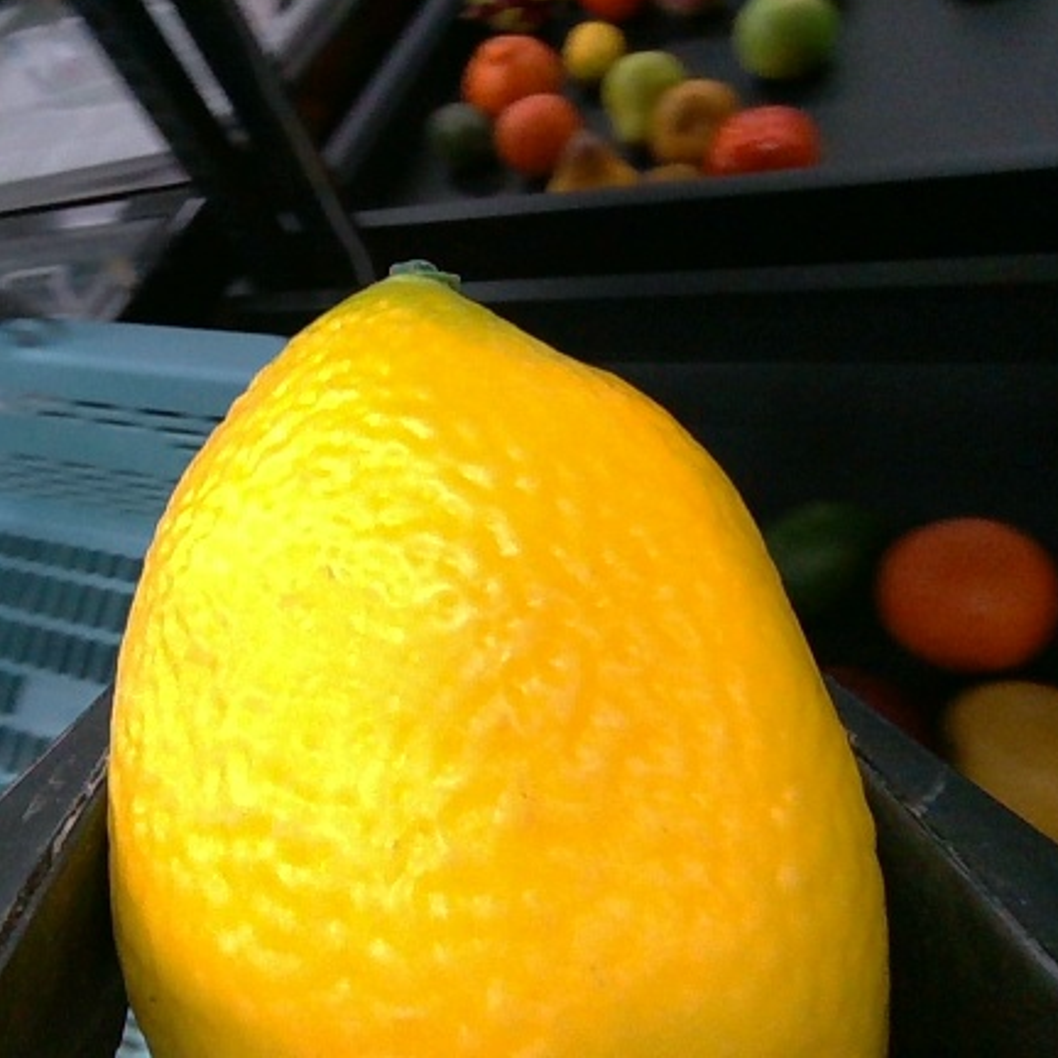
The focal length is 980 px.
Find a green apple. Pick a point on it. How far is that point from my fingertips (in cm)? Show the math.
Where the fingertips would meet: at (465, 700), depth ≈ 10.0 cm
Green apple: at (789, 23), depth ≈ 83.9 cm
Forward = object depth - fingertip depth = 83.9 - 10.0 = 73.9 cm
Right of the fingertips ≈ 34.0 cm
Down from the fingertips ≈ -42.1 cm
Straight-line distance = √(forward² + right² + down²) = √(73.9² + 34.0² + (-42.1)²) = 91.6 cm
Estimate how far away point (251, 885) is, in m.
0.062
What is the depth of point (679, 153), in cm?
82.8
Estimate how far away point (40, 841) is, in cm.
7.1
